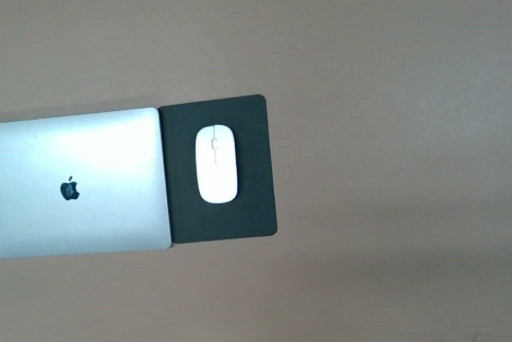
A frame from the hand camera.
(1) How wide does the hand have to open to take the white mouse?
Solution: 2.3 in.
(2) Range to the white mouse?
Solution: 23.5 in.
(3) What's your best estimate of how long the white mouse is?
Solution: 4.4 in.
